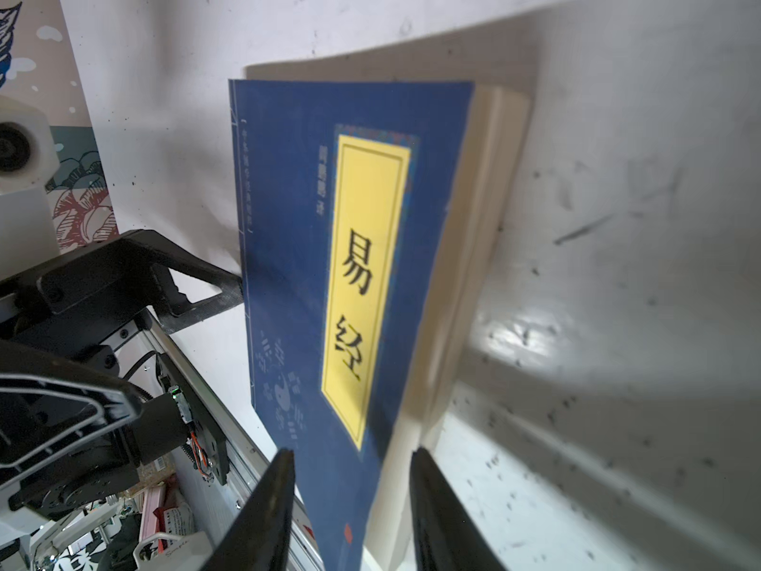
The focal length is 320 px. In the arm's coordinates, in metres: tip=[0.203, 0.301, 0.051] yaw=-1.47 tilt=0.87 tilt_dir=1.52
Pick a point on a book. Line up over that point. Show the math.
Book: pixel (292, 248)
Going straight down, the gripper lands at: (374, 443)
Error right in the image ≈ -0.053 m
Error up in the image ≈ 0.048 m
Image right, in the arm's axes = (cos(yaw), sin(yaw)) = (cos(-1.47), sin(-1.47)) = (0.101, -0.995)
Image up, in the arm's axes = (-sin(yaw), cos(yaw)) = (0.995, 0.101)
Move = error right * image right + error up * image up = -0.053 * (0.101, -0.995) + 0.048 * (0.995, 0.101) = (0.042, 0.058) m
Goal = tip + move = (0.203, 0.301) + (0.042, 0.058) = (0.245, 0.359) m
Distance to move = sqrt(0.042^2 + 0.058^2) = 0.072 m
Lined up before moving (within 0.02 m)? 0.072 >= 0.02, so no
